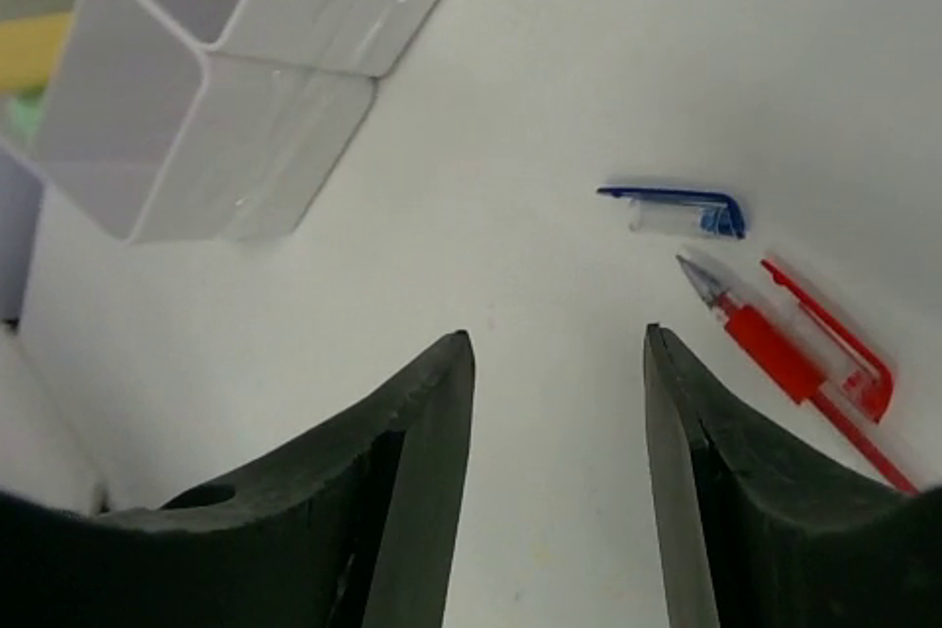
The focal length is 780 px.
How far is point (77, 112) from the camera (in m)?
0.282
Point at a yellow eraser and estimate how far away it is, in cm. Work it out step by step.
Position in the image: (12, 50)
Opposite edges: (10, 20), (22, 97)
Span in the image = sqrt((22 - 10)^2 + (97 - 20)^2) = 78 px
Real span: about 2.8 cm
Distance from the camera = focal length * real span / span in the image = 780 * 2.8 / 78 = 28.0 cm
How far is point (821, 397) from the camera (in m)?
0.204
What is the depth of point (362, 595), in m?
0.075
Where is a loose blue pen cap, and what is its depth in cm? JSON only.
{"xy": [674, 209], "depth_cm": 23.0}
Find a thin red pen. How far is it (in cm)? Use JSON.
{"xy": [795, 369], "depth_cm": 20.5}
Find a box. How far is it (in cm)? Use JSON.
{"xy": [246, 63], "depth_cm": 25.2}
